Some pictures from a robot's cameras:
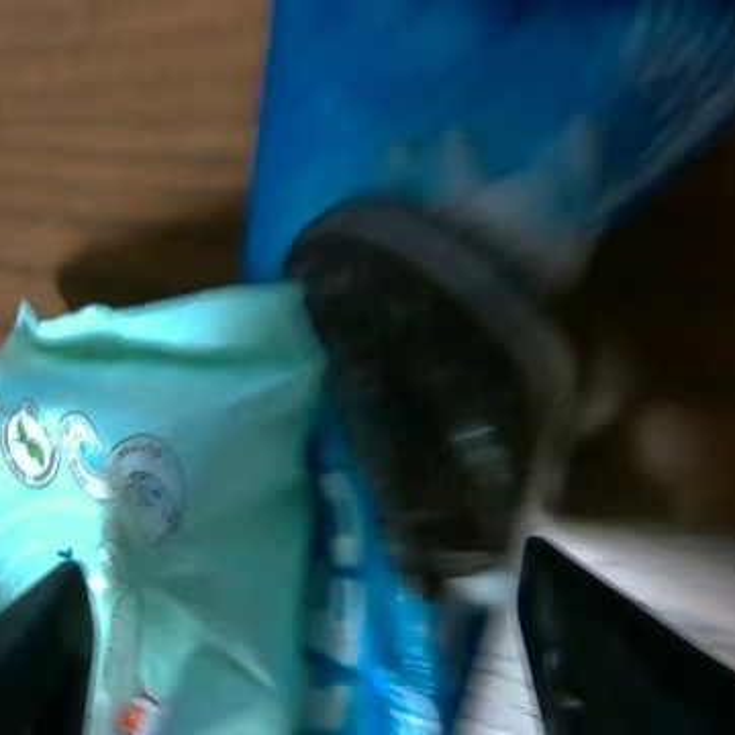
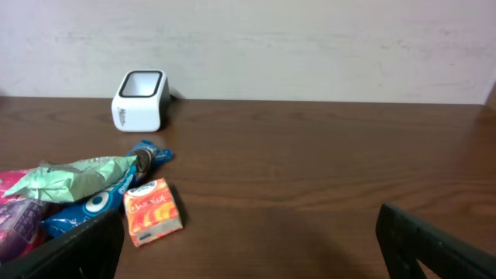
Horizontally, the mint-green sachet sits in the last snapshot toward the left.
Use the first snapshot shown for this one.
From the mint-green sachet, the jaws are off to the right as seen in the photo.
